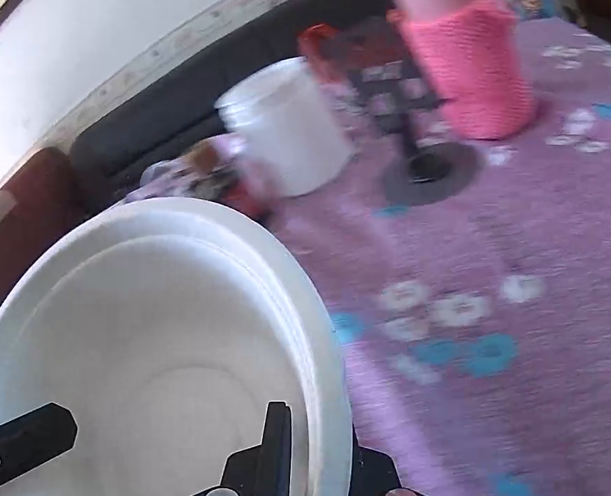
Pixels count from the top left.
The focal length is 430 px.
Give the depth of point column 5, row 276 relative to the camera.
129.1 cm
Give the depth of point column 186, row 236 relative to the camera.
12.9 cm
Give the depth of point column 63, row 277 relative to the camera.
14.2 cm
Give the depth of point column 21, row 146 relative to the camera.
175.4 cm
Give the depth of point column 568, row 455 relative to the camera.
13.0 cm
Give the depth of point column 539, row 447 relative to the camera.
13.9 cm
